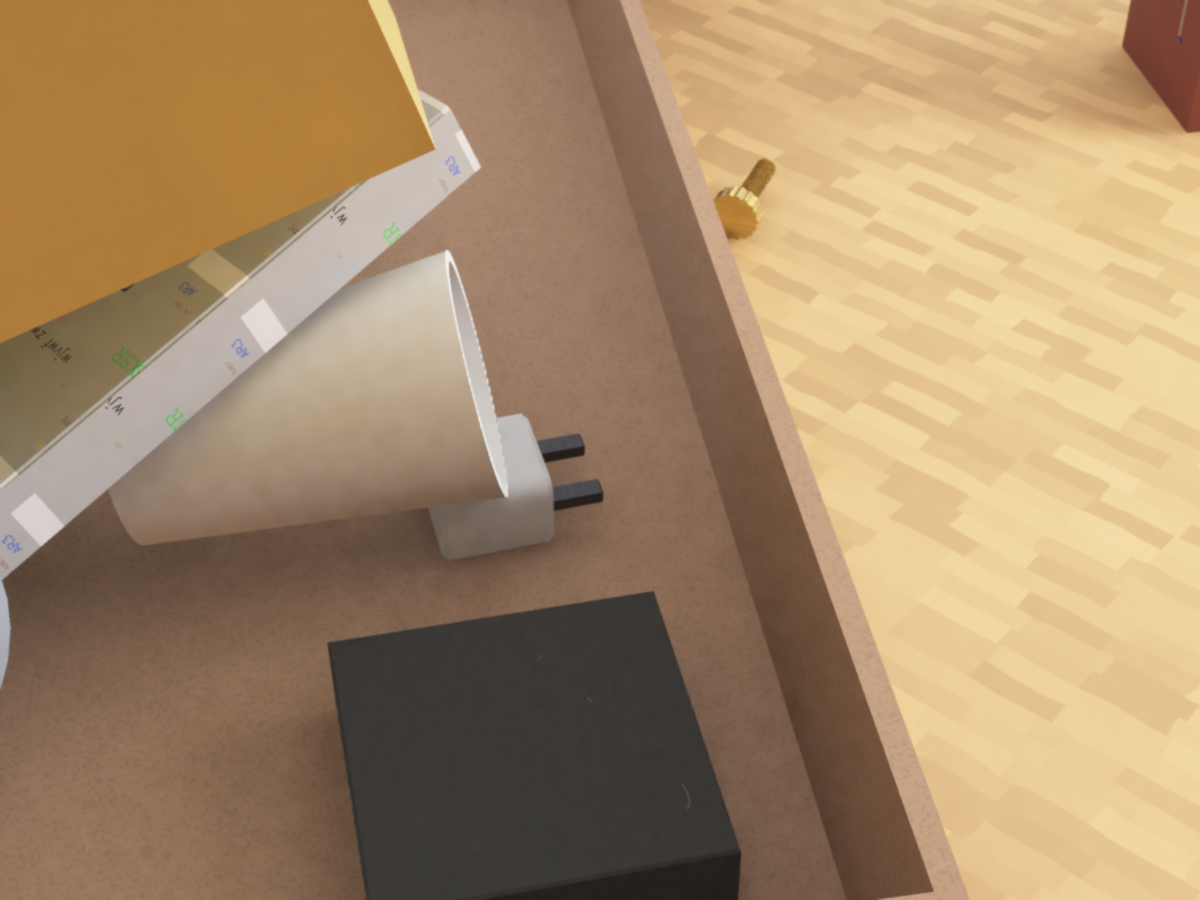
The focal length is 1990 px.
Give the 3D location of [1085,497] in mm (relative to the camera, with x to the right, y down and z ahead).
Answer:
(152, 15, 622)

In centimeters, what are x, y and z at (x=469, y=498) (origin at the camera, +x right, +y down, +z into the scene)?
(-3.7, 1.4, 55.8)

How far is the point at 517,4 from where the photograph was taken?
856 millimetres

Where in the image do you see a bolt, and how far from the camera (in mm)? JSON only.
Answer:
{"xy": [744, 202], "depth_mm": 716}

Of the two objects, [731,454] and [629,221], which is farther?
[629,221]

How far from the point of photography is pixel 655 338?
0.679m

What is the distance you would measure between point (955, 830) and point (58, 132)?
28.9 cm

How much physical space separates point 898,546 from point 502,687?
0.147m

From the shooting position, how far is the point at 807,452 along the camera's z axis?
2.096ft

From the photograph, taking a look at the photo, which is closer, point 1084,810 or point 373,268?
point 1084,810

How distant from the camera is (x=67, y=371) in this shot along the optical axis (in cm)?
52.5

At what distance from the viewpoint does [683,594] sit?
58.7 cm

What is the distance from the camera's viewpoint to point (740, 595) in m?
0.586

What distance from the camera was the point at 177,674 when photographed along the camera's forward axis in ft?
1.850

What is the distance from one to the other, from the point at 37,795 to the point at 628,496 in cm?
19.8

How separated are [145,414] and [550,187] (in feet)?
0.865

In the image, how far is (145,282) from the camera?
0.538 meters

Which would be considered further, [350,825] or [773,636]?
[773,636]
